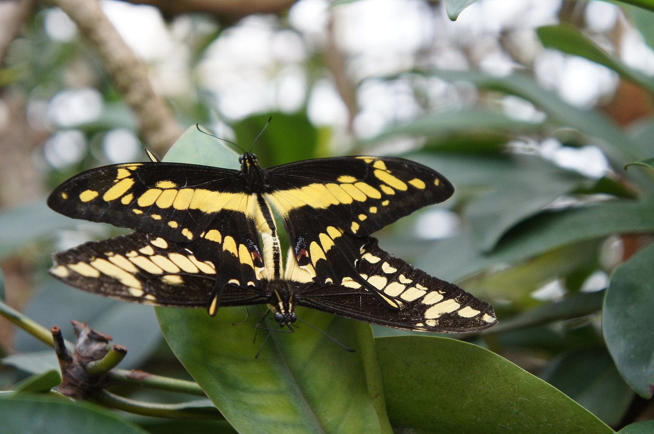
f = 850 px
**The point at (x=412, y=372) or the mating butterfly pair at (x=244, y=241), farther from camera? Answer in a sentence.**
Seen from the camera, of the point at (x=412, y=372) and the mating butterfly pair at (x=244, y=241) the further one is the mating butterfly pair at (x=244, y=241).

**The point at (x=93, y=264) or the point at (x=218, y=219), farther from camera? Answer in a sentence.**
Seen from the camera, of the point at (x=93, y=264) and the point at (x=218, y=219) the further one is the point at (x=218, y=219).

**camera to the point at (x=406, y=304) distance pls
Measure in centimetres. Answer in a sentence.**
From where the picture was taken, the point at (x=406, y=304) is about 21.9 centimeters away.

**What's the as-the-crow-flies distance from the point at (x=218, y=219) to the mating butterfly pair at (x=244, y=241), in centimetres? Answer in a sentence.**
The point at (x=218, y=219) and the mating butterfly pair at (x=244, y=241) sit about 1.0 centimeters from each other.

